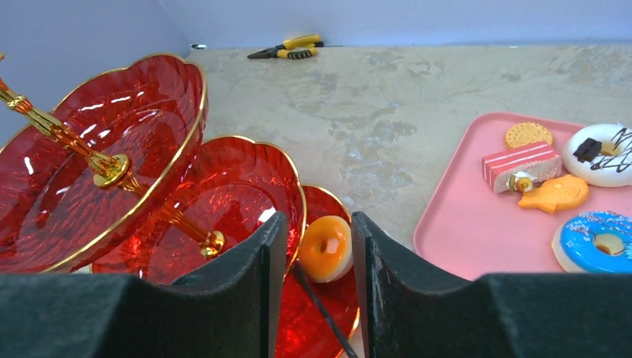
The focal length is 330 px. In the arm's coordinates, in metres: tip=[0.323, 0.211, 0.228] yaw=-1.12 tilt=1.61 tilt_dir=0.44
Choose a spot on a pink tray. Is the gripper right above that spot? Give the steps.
Pink tray: at (481, 236)
Where the gripper would land: (391, 340)
Gap right in the image ≈ 0.104 m
Gap up in the image ≈ 0.087 m
Image right, in the arm's axes = (cos(yaw), sin(yaw)) = (cos(-1.12), sin(-1.12)) = (0.436, -0.900)
Image up, in the arm's axes = (-sin(yaw), cos(yaw)) = (0.900, 0.436)
Move = gap right · image right + gap up · image up = 0.104 · (0.436, -0.900) + 0.087 · (0.900, 0.436) = (0.124, -0.056) m
New position = tip + move = (0.323, 0.211) + (0.124, -0.056) = (0.447, 0.155) m
Length of the move = √(0.124² + (-0.056)²) = 0.136 m
Lined up (within 0.02 m)? 0.136 ≥ 0.02, so no
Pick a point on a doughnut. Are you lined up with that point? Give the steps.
Doughnut: at (598, 149)
Where the gripper would land: (391, 340)
Gap right in the image ≈ 0.224 m
Gap up in the image ≈ 0.138 m
Image right, in the arm's axes = (cos(yaw), sin(yaw)) = (cos(-1.12), sin(-1.12)) = (0.436, -0.900)
Image up, in the arm's axes = (-sin(yaw), cos(yaw)) = (0.900, 0.436)
Move = gap right · image right + gap up · image up = 0.224 · (0.436, -0.900) + 0.138 · (0.900, 0.436) = (0.222, -0.141) m
New position = tip + move = (0.323, 0.211) + (0.222, -0.141) = (0.545, 0.070) m
Length of the move = √(0.222² + (-0.141)²) = 0.263 m
Lined up (within 0.02 m)? 0.263 ≥ 0.02, so no
